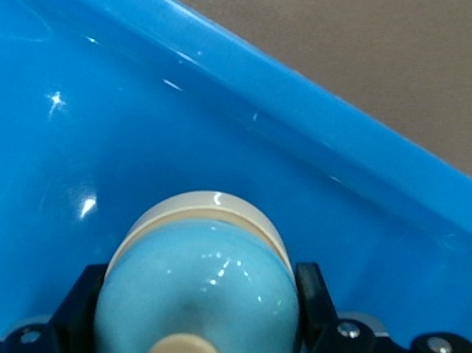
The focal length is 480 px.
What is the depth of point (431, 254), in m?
0.175
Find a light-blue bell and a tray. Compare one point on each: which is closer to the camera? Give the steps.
Light-blue bell: at (196, 298), depth ~ 11.7 cm
Tray: at (206, 83), depth ~ 15.3 cm
Comparison: 11.7 < 15.3
Closer: light-blue bell
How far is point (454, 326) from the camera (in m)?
0.165
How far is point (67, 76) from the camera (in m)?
0.169
